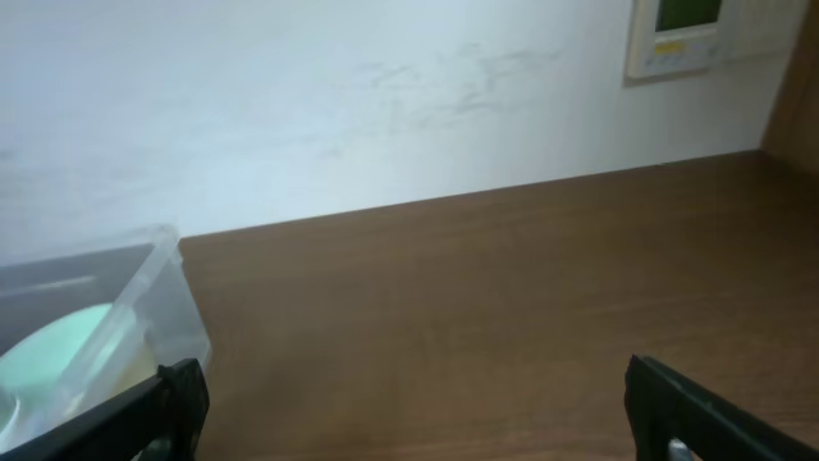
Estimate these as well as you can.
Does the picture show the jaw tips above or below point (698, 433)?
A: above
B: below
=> A
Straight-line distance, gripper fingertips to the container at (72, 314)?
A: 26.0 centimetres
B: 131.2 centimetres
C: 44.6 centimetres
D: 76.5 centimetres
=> C
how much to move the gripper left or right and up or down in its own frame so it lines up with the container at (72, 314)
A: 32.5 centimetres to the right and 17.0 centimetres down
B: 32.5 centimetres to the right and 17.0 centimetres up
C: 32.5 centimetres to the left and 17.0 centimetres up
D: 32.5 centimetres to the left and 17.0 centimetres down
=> D
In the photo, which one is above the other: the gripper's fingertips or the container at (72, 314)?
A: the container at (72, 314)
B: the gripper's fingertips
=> A
